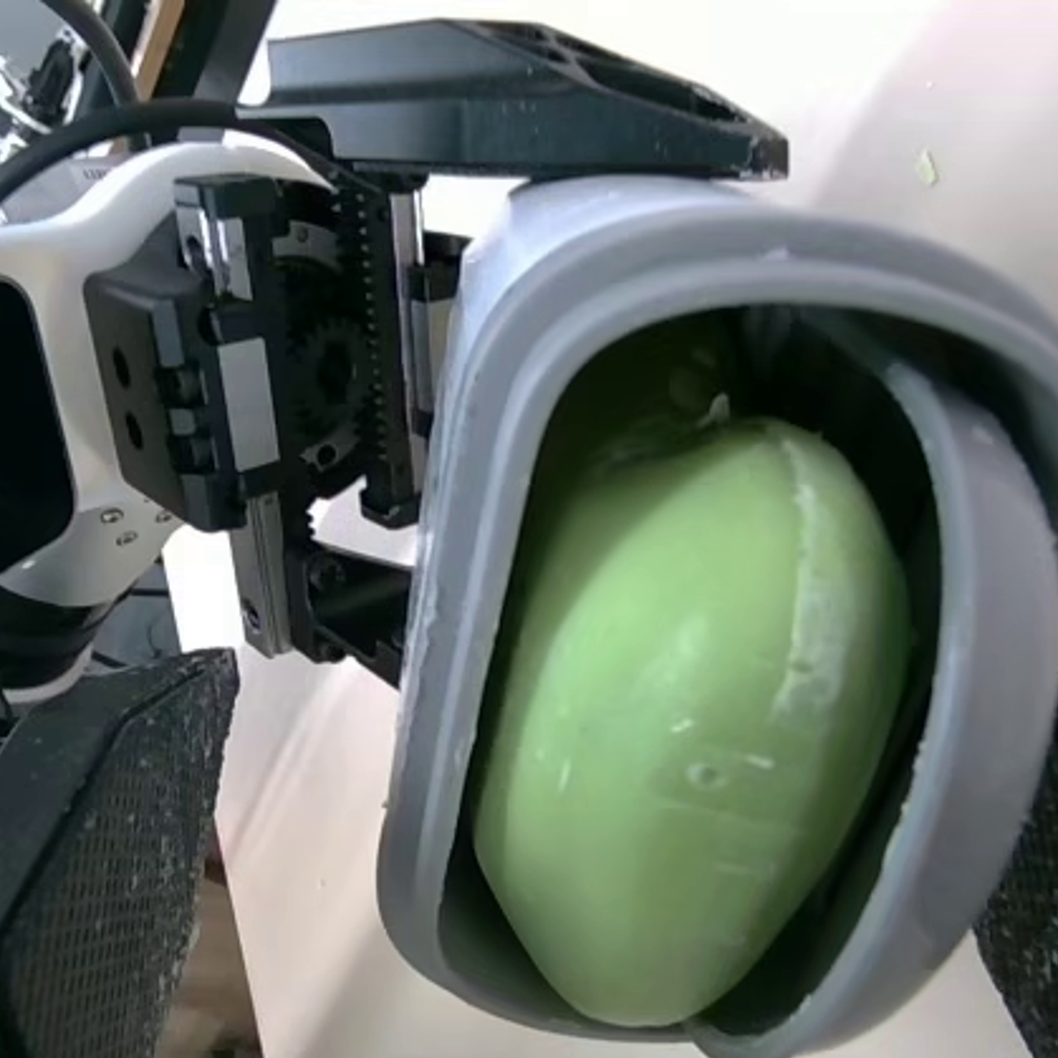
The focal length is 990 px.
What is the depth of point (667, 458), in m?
0.067
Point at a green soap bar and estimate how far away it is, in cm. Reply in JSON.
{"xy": [700, 680], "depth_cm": 5.8}
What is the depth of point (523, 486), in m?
0.061
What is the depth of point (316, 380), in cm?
15.0
